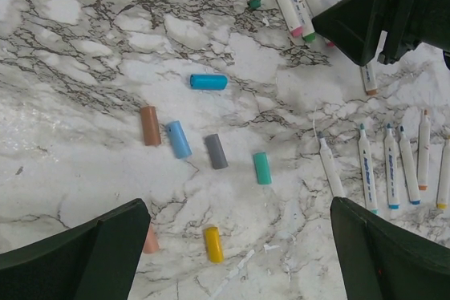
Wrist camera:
**Does aligning the hand with the grey cap at column 212, row 141 involve moving right?**
No

**Relative to the gripper, is the green cap at column 255, row 2 on the left?**
No

**Which direction and how far sideways to align the fingertips with the yellow cap at column 214, row 247 (inches)? Count right as positive.**
-1.1

**The blue cap at column 200, row 81 on the left side of the tool?**
Yes

